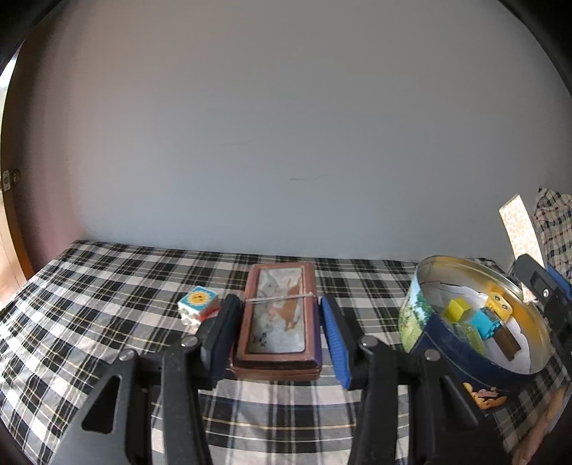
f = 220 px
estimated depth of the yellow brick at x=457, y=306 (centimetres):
22.2
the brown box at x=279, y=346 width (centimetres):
3.7
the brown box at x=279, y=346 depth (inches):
3.6
